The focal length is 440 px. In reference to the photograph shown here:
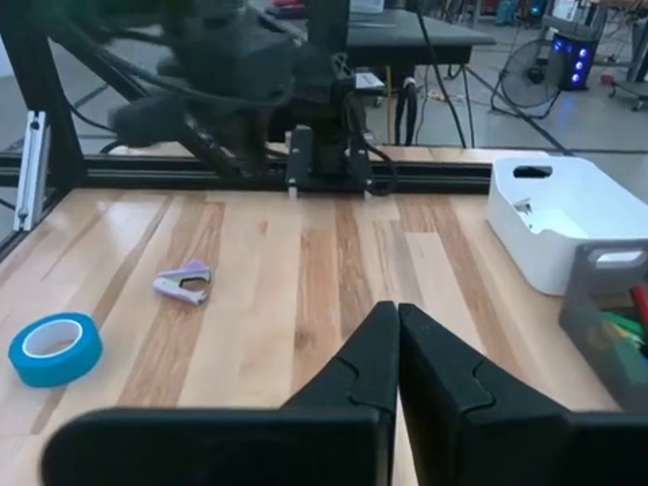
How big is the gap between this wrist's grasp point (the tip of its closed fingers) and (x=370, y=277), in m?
0.377

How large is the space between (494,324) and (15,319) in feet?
1.489

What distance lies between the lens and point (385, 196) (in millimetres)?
640

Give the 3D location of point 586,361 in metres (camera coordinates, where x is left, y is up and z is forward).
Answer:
(-0.239, -0.108, 0.381)

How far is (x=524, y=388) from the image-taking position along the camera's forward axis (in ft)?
0.204

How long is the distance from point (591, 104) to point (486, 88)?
40.52 inches

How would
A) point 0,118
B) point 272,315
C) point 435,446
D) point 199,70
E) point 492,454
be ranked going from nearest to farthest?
1. point 492,454
2. point 435,446
3. point 199,70
4. point 272,315
5. point 0,118

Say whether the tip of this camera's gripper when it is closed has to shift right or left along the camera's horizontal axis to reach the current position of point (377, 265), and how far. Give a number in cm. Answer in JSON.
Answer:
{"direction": "right", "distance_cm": 4.3}

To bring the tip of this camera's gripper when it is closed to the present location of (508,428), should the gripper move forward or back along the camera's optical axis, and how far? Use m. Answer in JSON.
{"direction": "back", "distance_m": 0.063}

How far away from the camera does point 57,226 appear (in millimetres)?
557

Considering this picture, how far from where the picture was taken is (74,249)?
0.518m

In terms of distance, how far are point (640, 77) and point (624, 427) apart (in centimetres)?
532.1

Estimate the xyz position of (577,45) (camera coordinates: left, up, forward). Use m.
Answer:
(-2.322, 1.815, 3.854)

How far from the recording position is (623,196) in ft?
1.606

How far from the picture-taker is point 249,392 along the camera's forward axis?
0.359 m

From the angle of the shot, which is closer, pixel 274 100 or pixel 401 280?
pixel 274 100

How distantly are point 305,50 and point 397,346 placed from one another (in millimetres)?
520

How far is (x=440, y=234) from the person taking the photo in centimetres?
55.9

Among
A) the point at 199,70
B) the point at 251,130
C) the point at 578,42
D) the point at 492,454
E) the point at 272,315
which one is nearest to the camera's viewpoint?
the point at 492,454

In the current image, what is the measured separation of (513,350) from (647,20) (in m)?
5.146

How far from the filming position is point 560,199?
577mm

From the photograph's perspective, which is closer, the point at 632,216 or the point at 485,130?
the point at 632,216

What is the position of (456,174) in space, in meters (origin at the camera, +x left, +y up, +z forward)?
(-0.207, 0.106, 0.670)

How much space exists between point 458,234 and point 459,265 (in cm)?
6.9

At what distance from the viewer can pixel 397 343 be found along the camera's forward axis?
0.268 feet

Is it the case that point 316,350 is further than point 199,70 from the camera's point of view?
Yes

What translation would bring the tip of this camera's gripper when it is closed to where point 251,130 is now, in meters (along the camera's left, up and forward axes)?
(0.080, 0.116, 0.275)
